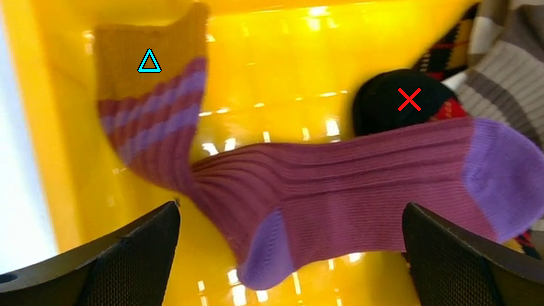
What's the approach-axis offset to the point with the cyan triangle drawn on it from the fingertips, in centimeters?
Around 8.7 cm.
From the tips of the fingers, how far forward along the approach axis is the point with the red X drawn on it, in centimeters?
Around 9.0 cm.
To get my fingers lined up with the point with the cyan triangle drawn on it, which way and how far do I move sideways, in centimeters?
Left 7.5 cm.
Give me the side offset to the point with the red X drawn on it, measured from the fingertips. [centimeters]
Right 7.0 cm.
